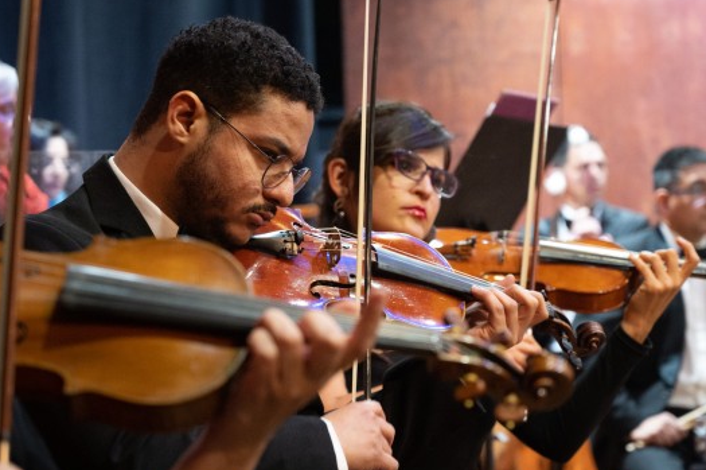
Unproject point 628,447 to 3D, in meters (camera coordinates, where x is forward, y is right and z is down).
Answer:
(4.16, 0.89, 0.69)

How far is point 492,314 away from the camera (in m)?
2.17

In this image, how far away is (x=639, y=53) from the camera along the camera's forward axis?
20.1 ft

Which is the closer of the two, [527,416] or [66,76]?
[527,416]

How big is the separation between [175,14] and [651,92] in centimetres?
227

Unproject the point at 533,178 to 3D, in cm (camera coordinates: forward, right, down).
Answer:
(270, 38, -12)

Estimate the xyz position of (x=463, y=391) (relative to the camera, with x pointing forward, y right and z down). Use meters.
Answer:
(1.26, 0.11, 0.15)

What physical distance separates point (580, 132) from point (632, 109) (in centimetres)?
58

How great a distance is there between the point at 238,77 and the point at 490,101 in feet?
13.4

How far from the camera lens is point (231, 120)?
2024 millimetres

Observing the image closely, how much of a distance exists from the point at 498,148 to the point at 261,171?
1.37 meters

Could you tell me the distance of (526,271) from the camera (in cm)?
249

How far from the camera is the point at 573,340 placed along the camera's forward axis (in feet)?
7.79

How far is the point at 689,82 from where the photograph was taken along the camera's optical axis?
610cm

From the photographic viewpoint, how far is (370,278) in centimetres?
203

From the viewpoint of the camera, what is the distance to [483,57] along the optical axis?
239 inches

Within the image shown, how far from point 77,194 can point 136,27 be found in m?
3.84

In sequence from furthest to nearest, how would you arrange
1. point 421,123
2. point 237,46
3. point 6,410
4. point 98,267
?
point 421,123
point 237,46
point 98,267
point 6,410

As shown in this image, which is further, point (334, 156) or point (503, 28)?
point (503, 28)

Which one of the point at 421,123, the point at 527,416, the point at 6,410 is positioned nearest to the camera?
the point at 6,410

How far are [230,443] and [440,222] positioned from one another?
2135mm

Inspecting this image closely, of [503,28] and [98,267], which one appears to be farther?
[503,28]

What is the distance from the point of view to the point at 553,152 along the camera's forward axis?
3366 millimetres
